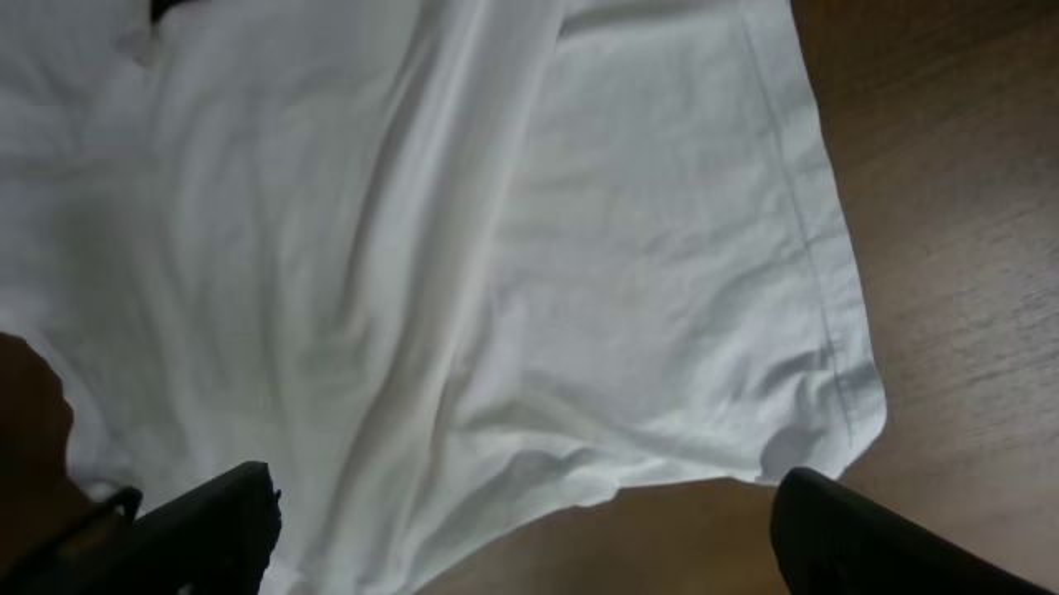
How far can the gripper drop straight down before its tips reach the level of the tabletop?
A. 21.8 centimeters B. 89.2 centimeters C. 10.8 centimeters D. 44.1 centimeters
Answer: A
